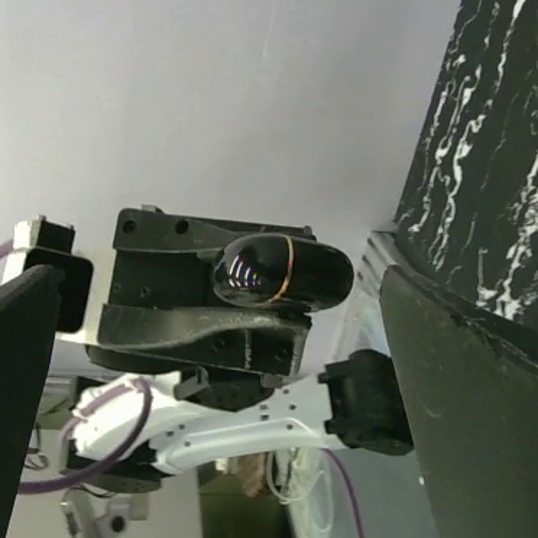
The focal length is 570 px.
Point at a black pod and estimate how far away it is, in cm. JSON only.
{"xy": [261, 269], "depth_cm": 18.4}
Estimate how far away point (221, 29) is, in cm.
69.2
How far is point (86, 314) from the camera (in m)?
0.306
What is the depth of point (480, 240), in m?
0.587
